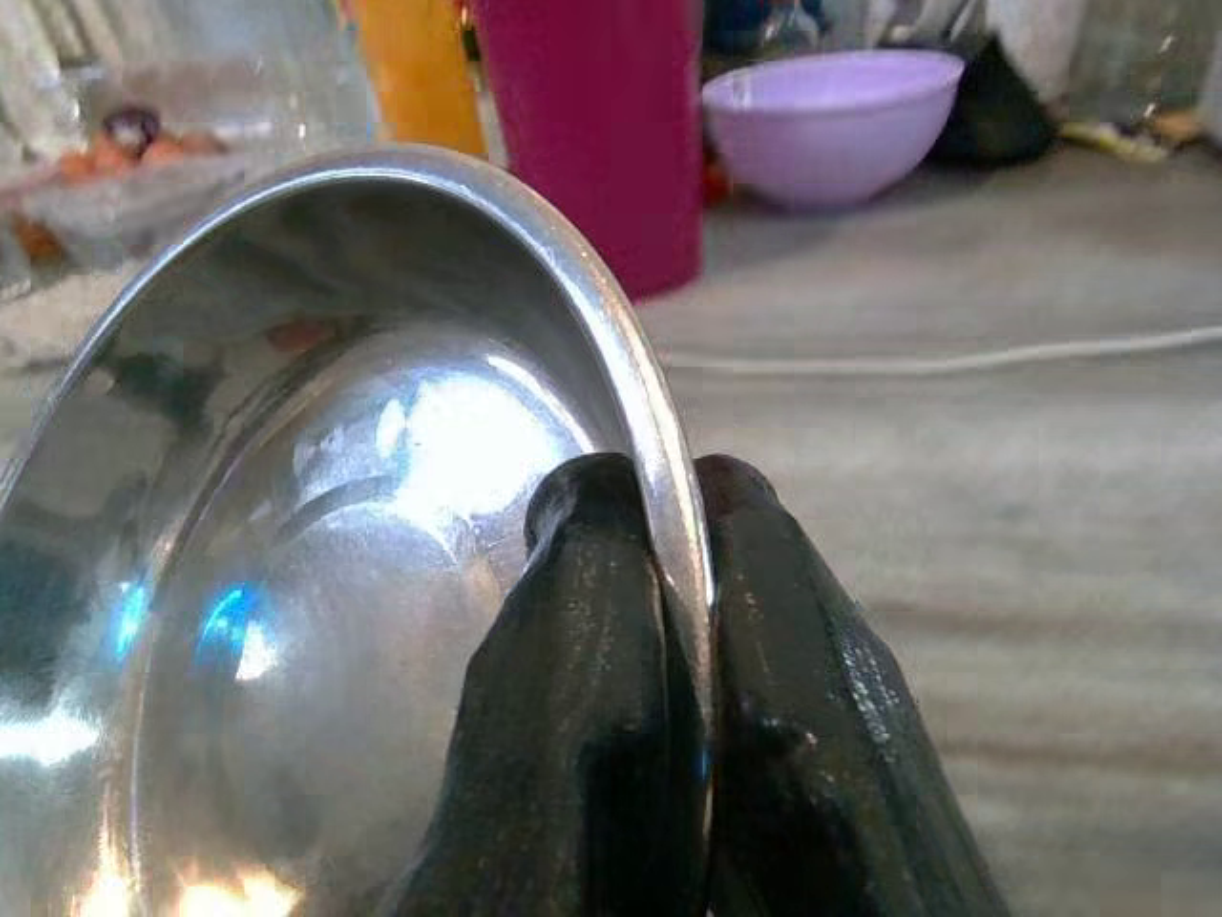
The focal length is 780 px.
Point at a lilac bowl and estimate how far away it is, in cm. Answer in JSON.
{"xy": [821, 128], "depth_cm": 35.8}
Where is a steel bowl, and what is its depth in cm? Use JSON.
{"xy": [273, 478], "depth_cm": 15.5}
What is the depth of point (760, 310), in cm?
30.2
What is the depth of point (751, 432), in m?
0.234
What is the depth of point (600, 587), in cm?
6.5
